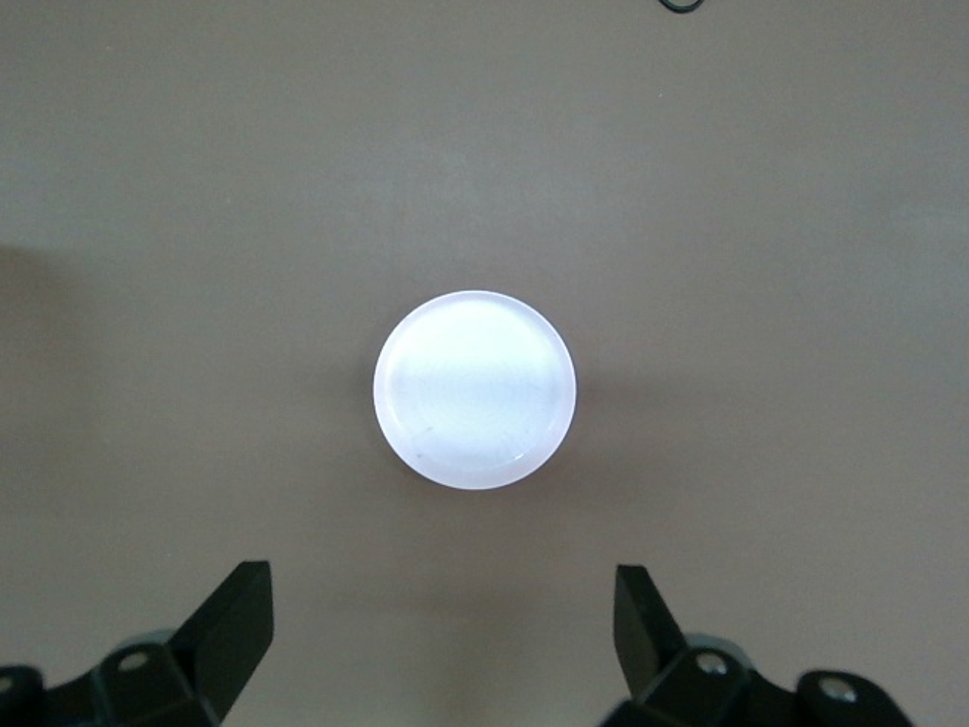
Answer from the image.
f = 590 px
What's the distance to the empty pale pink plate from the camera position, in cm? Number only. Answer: 55.5
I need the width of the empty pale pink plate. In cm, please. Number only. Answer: 18.6
